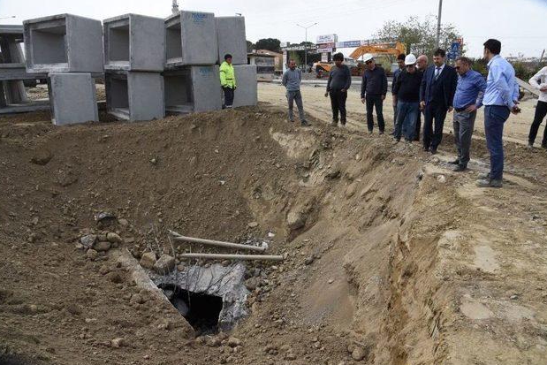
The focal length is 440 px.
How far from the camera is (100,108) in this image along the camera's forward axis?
42.7 ft

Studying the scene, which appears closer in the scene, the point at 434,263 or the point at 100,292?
the point at 434,263

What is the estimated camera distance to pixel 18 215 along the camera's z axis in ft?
24.4

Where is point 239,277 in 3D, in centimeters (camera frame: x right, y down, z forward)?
(-55, 154, 717)

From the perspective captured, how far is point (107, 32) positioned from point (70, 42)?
1.11 metres

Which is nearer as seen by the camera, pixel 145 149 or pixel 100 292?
pixel 100 292

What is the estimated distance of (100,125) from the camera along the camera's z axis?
10.3 m

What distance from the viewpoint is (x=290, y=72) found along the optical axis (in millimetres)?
9165

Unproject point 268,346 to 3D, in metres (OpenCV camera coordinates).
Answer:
(-0.06, 1.88, 5.03)

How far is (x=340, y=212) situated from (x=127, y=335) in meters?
3.66

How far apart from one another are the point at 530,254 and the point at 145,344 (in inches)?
162

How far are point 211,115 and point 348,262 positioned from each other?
5053mm

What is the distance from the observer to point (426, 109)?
6.63 m

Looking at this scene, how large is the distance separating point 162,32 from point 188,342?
8010 mm

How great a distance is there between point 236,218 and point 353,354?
4.34m

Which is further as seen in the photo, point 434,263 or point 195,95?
point 195,95

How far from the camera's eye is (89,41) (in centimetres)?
1093

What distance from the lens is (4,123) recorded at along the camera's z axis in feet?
36.1

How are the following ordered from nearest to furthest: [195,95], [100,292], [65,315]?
[65,315]
[100,292]
[195,95]

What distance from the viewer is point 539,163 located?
23.1 feet

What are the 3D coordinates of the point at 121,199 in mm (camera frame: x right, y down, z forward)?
(-2957, 326, 8569)

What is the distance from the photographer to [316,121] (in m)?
10.00

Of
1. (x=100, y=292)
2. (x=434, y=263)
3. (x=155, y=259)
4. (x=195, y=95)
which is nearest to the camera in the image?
(x=434, y=263)
